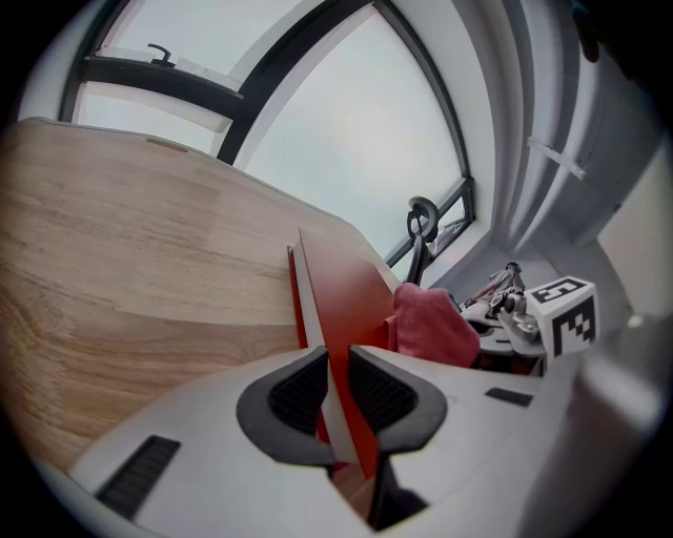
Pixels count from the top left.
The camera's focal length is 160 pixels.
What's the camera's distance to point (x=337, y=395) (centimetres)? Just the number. 9.7
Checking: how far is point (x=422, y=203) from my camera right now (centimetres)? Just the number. 51.3
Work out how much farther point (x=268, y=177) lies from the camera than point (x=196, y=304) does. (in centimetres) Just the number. 63.0
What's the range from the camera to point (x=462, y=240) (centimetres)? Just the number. 187.5
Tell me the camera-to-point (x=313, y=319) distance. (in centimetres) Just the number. 13.1
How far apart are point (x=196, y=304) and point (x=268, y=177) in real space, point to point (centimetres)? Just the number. 84.3
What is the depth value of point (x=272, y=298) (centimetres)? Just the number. 14.8
